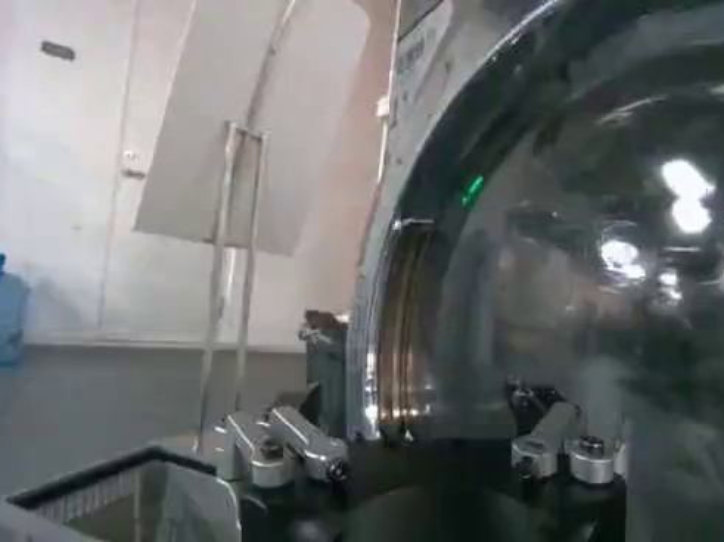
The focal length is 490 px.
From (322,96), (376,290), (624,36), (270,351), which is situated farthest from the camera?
(270,351)

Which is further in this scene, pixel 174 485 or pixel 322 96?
pixel 322 96

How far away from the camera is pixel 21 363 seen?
239.7 centimetres

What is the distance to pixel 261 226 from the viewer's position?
1.70m

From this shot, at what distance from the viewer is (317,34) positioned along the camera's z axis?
1.59 meters

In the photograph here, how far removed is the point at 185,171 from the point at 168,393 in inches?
42.33

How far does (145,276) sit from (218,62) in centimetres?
205.0

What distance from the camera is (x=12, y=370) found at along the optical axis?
2.25m

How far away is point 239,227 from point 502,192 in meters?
1.35

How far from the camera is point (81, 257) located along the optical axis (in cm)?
301.0

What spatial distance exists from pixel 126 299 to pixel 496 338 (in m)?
3.10

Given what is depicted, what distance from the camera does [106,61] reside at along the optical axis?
3055 mm

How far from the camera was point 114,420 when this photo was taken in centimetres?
173.4

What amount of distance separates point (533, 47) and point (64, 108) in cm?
333.1

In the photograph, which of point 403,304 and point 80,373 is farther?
point 80,373

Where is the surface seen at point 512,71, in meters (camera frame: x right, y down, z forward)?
(0.105, -0.139, 0.335)

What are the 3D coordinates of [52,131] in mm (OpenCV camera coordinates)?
(-1786, -804, 2948)

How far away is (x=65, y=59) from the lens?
2.97 meters

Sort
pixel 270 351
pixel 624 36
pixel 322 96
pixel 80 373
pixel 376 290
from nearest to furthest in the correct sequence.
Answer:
1. pixel 624 36
2. pixel 376 290
3. pixel 322 96
4. pixel 80 373
5. pixel 270 351

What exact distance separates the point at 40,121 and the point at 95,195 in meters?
0.48

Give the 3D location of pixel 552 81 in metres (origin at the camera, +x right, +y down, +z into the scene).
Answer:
(0.130, -0.129, 0.326)

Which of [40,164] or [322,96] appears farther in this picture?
[40,164]

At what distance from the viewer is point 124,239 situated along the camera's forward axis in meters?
3.09
